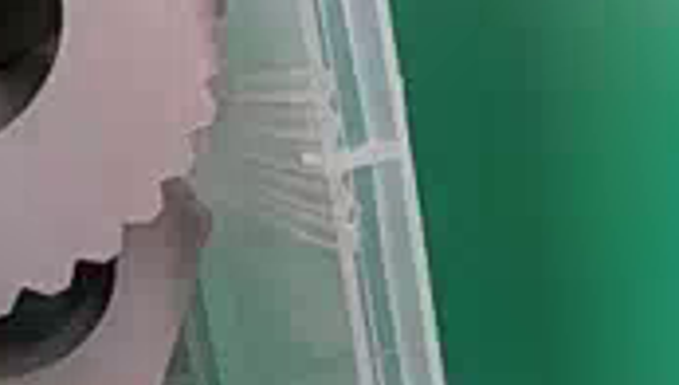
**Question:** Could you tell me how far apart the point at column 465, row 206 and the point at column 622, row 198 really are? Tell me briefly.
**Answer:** Looks like 6.3 cm.

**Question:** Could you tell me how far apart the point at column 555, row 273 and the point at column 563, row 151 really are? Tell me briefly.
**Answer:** Looks like 4.8 cm.

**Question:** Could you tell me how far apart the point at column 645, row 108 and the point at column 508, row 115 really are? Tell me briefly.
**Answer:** Looks like 5.7 cm.

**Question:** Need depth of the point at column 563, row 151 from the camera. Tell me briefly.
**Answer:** The point at column 563, row 151 sits about 32.4 cm away.

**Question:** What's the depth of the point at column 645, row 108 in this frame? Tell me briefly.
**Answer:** I'd say 32.7 cm.

